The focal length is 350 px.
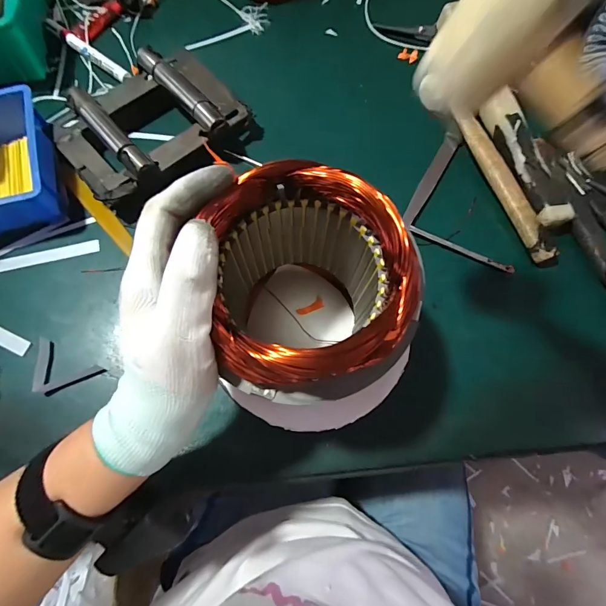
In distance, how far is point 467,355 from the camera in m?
0.364

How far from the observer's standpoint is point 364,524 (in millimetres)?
419

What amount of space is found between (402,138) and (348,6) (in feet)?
0.793

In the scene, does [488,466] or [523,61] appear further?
[488,466]

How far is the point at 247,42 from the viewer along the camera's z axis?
1.623 ft

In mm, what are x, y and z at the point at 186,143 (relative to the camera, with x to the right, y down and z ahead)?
(-134, -183, 407)

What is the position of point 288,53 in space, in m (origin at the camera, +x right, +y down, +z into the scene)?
(-0.021, -0.349, 0.496)

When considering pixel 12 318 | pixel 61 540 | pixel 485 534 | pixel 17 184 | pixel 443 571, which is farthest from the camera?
pixel 485 534

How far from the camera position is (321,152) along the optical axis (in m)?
0.470

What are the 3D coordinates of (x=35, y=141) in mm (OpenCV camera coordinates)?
(-279, -169, 370)

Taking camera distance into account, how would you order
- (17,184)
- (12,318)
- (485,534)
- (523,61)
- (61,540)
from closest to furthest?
(523,61), (61,540), (12,318), (17,184), (485,534)

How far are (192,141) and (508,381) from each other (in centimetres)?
43.1

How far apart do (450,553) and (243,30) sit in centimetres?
77.4

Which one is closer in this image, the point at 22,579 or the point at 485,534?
the point at 22,579

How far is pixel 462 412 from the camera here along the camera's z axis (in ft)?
1.137

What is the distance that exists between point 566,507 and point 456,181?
115.5 cm

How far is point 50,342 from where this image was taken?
35.8 centimetres

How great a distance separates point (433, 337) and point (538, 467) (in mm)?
1034

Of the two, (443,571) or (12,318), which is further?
(443,571)

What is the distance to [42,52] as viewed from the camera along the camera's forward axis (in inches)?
18.37

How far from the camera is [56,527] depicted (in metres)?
0.206

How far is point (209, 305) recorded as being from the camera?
0.182m

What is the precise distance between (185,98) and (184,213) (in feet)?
0.902
